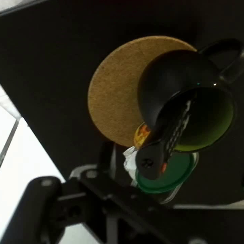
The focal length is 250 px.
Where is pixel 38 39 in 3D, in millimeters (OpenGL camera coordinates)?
(-99, 99, -305)

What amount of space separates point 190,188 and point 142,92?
0.301 metres

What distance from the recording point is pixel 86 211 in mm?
118

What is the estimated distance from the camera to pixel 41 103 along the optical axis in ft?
1.162

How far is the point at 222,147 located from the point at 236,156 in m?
0.043

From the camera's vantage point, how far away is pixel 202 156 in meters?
0.451

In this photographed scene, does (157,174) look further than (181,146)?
No

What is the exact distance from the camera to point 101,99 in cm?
34.8

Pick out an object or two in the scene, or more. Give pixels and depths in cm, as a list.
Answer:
- remote (151, 159): 20.8 cm
- mug (177, 73): 25.4 cm

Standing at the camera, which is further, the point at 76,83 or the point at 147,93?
the point at 76,83

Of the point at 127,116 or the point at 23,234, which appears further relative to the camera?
the point at 127,116

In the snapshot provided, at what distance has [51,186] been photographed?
10.6 cm

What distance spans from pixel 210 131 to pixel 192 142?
0.024 metres

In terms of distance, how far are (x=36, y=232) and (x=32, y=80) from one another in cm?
28.3

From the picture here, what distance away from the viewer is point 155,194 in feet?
1.419

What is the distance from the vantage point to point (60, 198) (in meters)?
0.109

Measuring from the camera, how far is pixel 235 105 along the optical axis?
0.817ft

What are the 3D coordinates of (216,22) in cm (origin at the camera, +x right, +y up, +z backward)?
(12.0, 12.7, -31.1)
